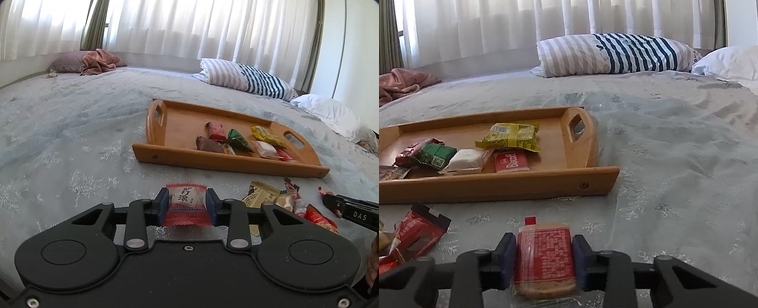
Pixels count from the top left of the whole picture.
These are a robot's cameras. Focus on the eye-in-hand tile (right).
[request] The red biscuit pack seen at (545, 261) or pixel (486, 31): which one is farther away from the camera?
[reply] pixel (486, 31)
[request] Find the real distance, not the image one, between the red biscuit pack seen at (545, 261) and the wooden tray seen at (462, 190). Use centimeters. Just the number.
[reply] 13.4
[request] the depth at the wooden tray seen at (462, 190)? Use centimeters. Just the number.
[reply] 22.3
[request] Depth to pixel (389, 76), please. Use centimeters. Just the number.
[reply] 123.5
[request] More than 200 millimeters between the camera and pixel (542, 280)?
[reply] No.
